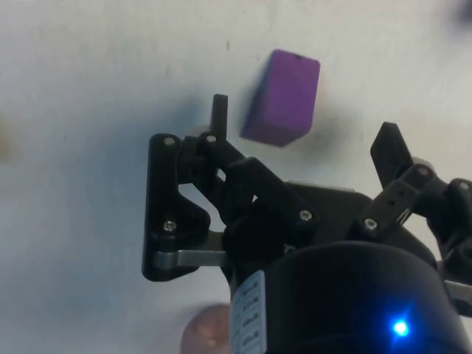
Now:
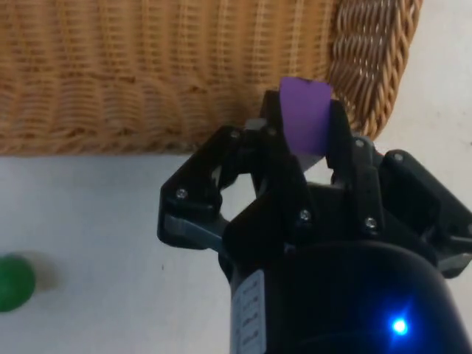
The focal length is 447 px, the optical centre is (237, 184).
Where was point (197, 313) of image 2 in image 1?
hidden
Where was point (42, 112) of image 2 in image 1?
out of view
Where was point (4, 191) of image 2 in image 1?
out of view
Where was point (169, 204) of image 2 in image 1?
moved
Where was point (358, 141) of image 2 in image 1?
moved
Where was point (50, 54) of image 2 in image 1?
out of view
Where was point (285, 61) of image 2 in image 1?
out of view
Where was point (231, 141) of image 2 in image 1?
moved
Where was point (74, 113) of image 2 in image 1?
out of view
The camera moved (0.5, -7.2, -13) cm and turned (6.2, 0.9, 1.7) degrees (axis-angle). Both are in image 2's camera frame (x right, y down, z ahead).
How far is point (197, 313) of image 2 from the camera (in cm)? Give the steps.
In image 1: hidden, so can't triangulate
Depth by eye ≈ 43.6 cm
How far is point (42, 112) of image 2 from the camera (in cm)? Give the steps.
In image 1: out of view, so can't triangulate
Depth by eye ≈ 28.6 cm
